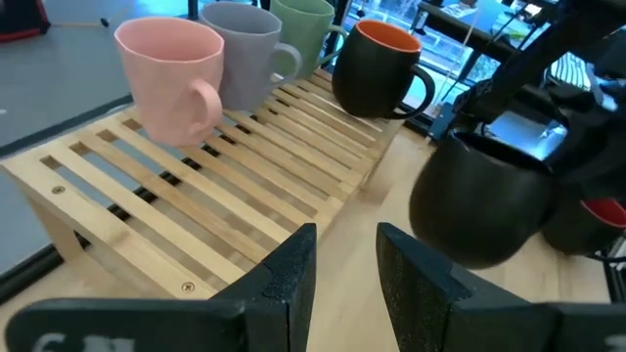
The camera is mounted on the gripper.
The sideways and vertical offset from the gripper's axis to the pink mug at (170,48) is 15.0 cm left and 7.1 cm up.
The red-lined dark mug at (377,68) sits 31.2 cm from the gripper's fingertips.
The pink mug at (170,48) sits 28.2 cm from the gripper's fingertips.
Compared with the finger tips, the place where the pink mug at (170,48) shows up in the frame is higher.
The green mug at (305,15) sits 37.1 cm from the gripper's fingertips.
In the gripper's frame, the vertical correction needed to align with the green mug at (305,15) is 11.5 cm up.
